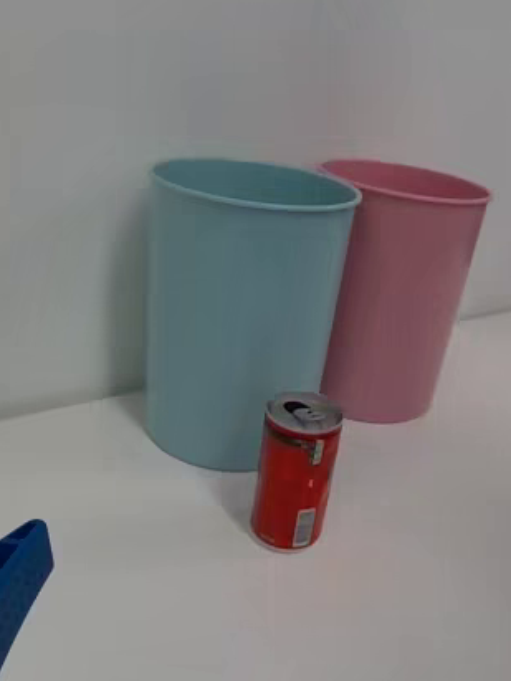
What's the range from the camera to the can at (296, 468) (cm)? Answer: 40.4 cm
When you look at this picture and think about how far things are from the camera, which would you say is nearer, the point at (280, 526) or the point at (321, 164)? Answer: the point at (280, 526)
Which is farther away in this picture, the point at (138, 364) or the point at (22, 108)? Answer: the point at (138, 364)
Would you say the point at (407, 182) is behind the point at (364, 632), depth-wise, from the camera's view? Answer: yes
